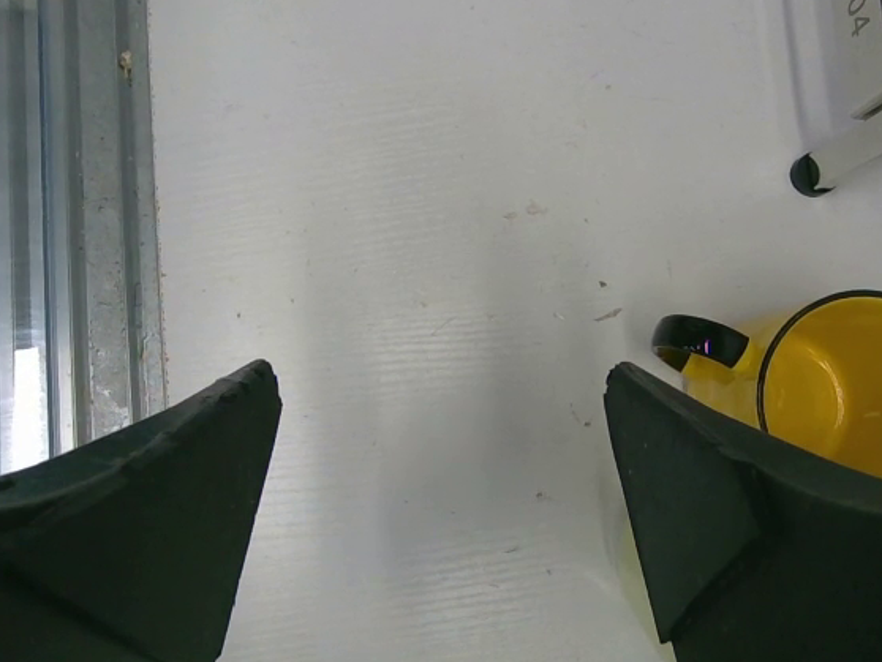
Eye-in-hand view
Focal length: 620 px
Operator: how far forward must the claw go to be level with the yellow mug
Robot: Approximately 8cm
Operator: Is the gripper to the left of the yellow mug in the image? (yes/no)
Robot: Yes
